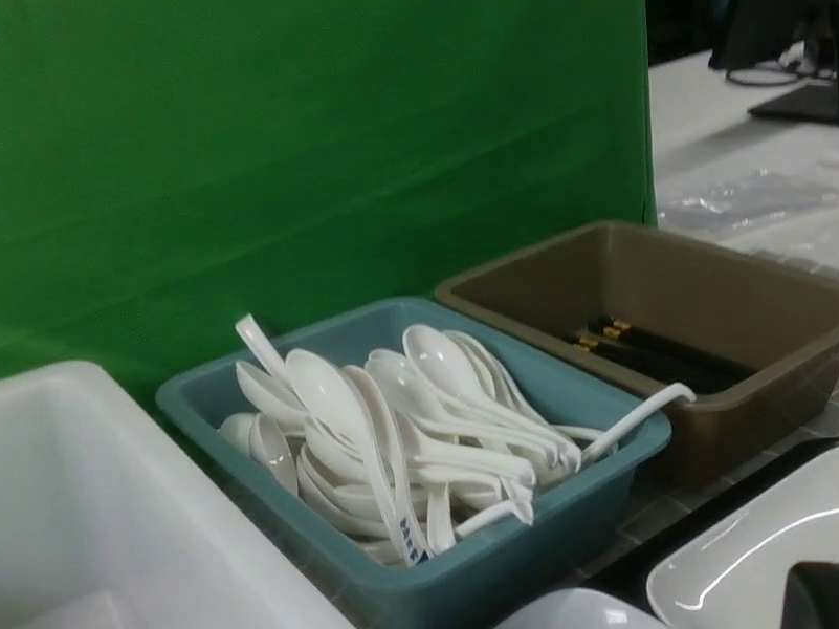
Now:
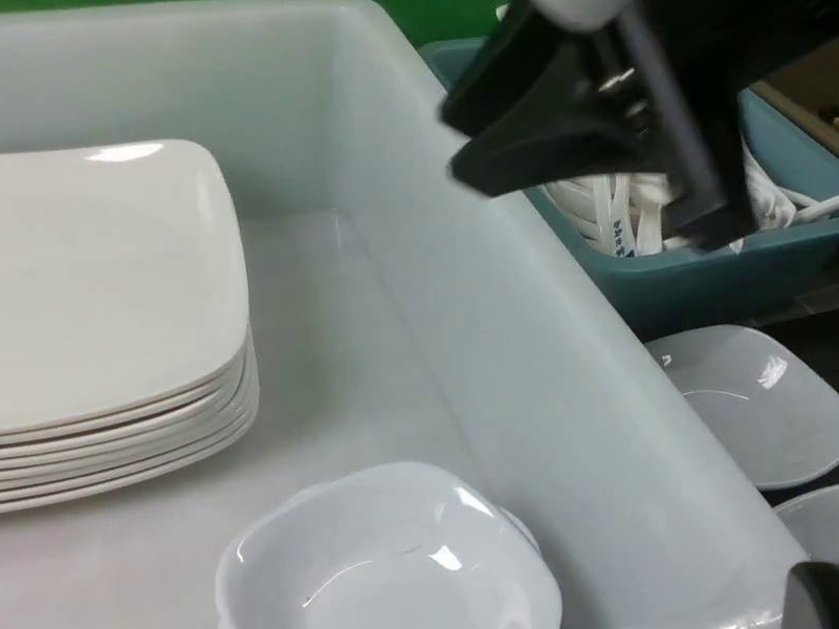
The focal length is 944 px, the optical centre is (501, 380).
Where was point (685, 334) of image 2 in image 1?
[516, 616]
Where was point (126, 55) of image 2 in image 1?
out of view
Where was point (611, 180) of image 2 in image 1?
[386, 468]
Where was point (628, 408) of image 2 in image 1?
out of view
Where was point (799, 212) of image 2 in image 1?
[586, 450]
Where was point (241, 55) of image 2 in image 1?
out of view
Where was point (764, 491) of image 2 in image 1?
out of view
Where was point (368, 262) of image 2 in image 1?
out of view
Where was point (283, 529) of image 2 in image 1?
out of view
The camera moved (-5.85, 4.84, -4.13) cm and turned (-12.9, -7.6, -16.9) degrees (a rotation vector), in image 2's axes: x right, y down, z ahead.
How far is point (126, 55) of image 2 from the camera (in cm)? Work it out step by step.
Same point in image 1: out of view, so can't triangulate
Estimated depth ≈ 57.9 cm
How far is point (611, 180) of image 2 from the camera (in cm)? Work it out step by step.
Same point in image 1: (386, 468)
Lens distortion: small
Corrected for the turn = (386, 468) rotated by (12.9, 7.6, 16.9) degrees = (521, 238)
Shift in x = 521 - 611 = -90 px
Pixels from centre = 521 - 501 = 20 px
Depth = (focal length × move right - pixels from centre × move ahead) / shift = (944 × (-5.85) - 20 × (-4.13)) / (-90) = (-5522.4 - (-82.6)) / (-90) = -5439.8 / (-90) = 60.4 cm
